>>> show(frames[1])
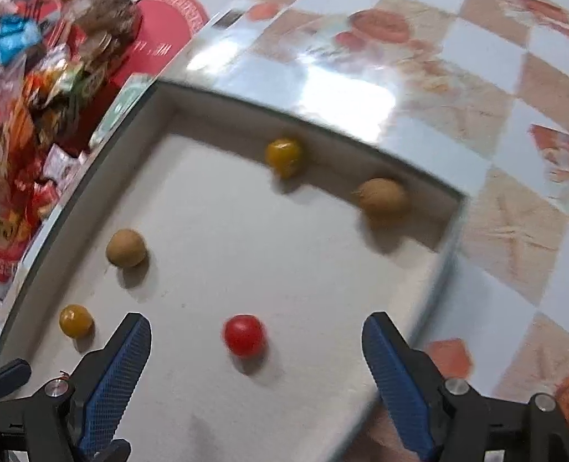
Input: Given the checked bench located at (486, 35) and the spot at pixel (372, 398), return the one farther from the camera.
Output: checked bench located at (486, 35)
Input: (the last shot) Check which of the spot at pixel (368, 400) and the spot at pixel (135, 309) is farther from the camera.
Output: spot at pixel (135, 309)
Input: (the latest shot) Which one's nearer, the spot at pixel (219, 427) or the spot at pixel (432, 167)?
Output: spot at pixel (219, 427)
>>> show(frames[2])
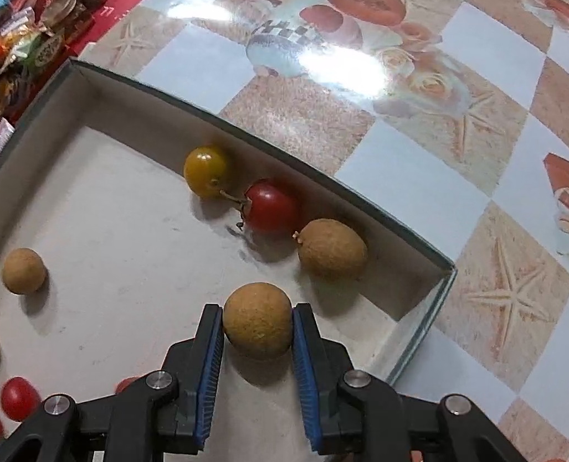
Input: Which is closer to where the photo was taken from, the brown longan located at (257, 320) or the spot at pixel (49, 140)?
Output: brown longan located at (257, 320)
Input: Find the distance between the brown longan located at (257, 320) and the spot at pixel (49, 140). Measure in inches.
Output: 6.3
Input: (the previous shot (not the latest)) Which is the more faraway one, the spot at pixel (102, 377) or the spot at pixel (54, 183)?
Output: spot at pixel (54, 183)
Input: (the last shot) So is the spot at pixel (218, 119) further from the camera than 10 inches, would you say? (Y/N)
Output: N.
